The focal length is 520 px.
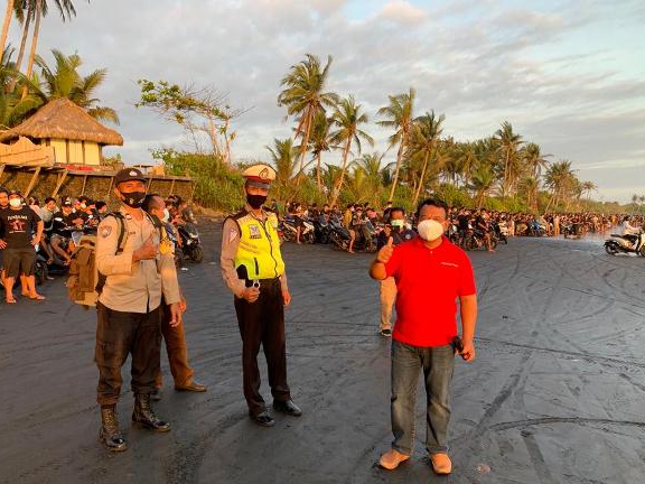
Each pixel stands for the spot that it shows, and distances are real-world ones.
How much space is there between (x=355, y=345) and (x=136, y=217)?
327 cm

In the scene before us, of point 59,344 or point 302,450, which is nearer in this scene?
point 302,450

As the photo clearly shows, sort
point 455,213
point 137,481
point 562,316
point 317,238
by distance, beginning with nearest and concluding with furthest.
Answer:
1. point 137,481
2. point 562,316
3. point 317,238
4. point 455,213

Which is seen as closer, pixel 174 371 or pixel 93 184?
pixel 174 371

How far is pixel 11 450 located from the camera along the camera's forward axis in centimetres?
320

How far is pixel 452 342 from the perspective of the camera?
10.1 ft

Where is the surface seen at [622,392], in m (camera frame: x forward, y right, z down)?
(4.60, 2.62, 1.32)

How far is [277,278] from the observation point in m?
3.86

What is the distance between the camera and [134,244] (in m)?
3.38

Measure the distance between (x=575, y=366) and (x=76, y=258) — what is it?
15.7ft

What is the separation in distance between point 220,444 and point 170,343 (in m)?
1.17

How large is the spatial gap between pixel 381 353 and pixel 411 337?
2685 millimetres

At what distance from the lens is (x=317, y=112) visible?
118ft

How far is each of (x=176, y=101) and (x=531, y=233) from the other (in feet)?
80.8

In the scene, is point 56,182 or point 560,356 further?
point 56,182

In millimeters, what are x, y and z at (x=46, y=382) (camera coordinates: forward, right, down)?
(4457, -2399, 1222)

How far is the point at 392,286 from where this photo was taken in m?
6.34

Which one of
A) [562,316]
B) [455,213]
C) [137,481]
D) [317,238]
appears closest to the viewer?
[137,481]

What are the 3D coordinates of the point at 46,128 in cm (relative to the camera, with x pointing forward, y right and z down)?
(2120, -1141, -470)

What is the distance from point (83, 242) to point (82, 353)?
7.62 feet

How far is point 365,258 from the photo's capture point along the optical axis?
15.7 meters

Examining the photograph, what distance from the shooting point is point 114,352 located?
334 cm

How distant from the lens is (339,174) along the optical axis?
37536 millimetres
